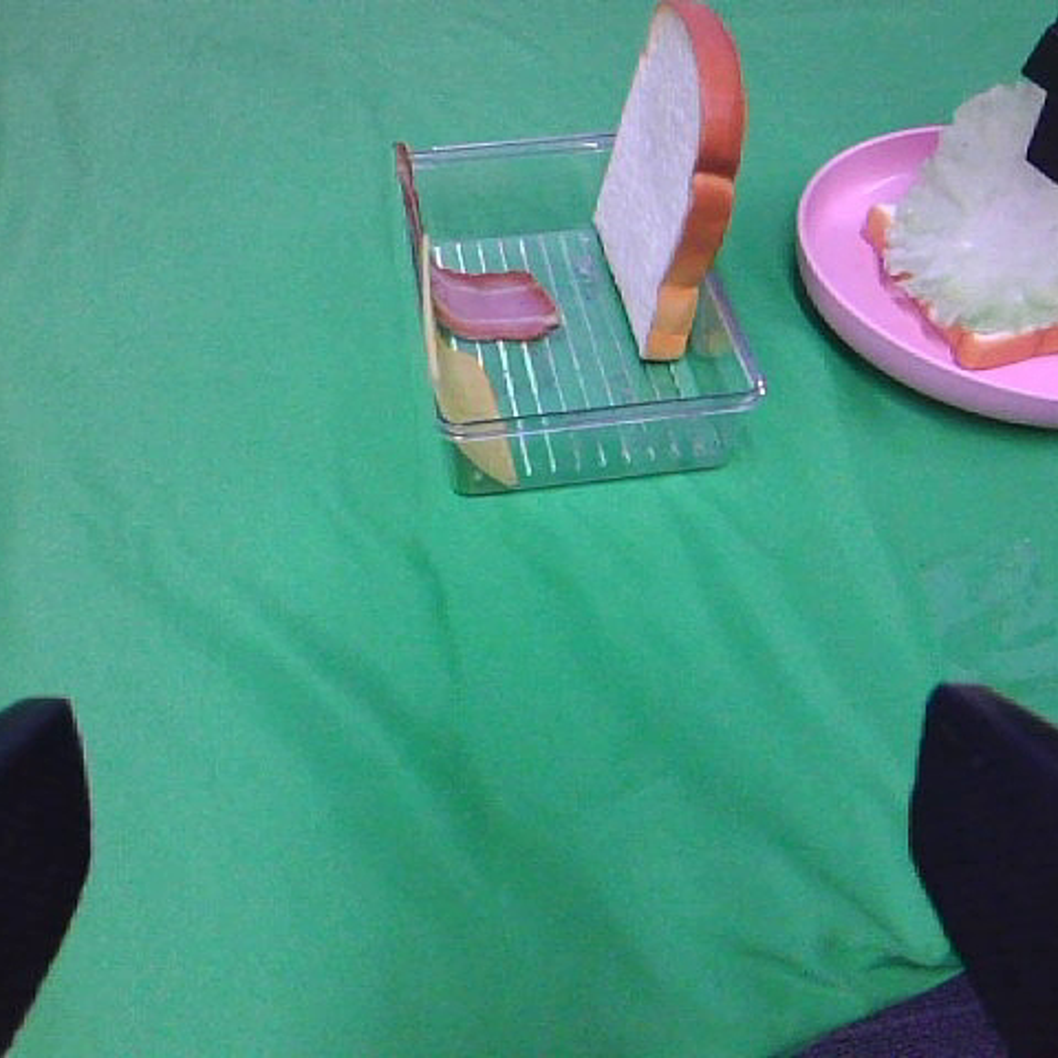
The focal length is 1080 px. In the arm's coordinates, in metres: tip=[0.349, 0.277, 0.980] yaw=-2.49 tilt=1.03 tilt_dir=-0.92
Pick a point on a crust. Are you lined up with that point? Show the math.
Crust: pixel (975, 351)
Where the gripper would land if lowered straight down: below the picture
Offset right in the picture ≈ 0.221 m
Offset up in the picture ≈ 0.303 m
Picture right, in the arm's axes = (cos(yaw), sin(yaw)) = (cos(-2.49), sin(-2.49)) = (-0.795, -0.606)
Picture up, in the arm's axes = (-sin(yaw), cos(yaw)) = (0.606, -0.795)
Move = offset right · picture right + offset up · picture up = 0.221 · (-0.795, -0.606) + 0.303 · (0.606, -0.795) = (0.008, -0.375) m
Target = tip + move = (0.349, 0.277) + (0.008, -0.375) = (0.357, -0.098) m
Distance to move = √(0.008² + (-0.375)²) = 0.375 m
Lined up (within 0.02 m)? 0.375 ≥ 0.02, so no
